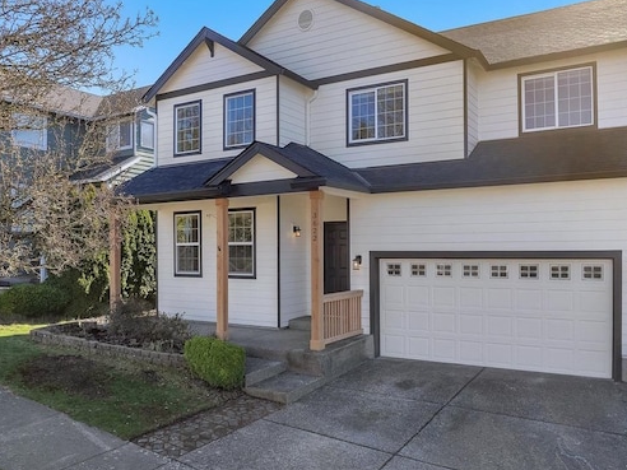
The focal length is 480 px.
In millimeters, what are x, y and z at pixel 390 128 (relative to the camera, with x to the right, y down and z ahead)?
(1732, -2388, 10613)

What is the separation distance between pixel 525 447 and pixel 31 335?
1055 cm

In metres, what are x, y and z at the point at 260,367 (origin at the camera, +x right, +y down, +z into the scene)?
(-0.90, 2.28, 8.19)

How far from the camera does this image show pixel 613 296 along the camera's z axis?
766 centimetres

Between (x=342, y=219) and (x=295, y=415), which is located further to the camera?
(x=342, y=219)

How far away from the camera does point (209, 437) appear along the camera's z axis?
6.07 metres

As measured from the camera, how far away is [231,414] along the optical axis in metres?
6.88

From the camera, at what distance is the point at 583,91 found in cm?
948

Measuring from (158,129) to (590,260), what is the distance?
10.9 meters

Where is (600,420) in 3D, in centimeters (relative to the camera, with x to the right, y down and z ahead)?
(387, 251, 615)

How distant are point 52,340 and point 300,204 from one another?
615 cm

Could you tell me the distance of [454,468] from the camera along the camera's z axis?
501cm

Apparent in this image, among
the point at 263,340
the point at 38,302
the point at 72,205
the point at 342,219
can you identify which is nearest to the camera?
the point at 72,205

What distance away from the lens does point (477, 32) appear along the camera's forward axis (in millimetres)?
12656

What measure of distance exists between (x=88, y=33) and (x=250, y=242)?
659 centimetres

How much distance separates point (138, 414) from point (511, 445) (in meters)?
4.96

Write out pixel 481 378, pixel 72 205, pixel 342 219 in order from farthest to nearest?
pixel 342 219
pixel 481 378
pixel 72 205

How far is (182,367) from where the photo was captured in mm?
8494

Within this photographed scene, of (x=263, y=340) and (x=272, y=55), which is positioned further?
(x=272, y=55)

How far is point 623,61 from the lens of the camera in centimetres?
902

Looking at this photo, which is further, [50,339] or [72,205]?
[50,339]

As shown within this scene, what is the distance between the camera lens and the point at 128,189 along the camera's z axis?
39.0ft

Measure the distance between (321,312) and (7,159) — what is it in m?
5.21
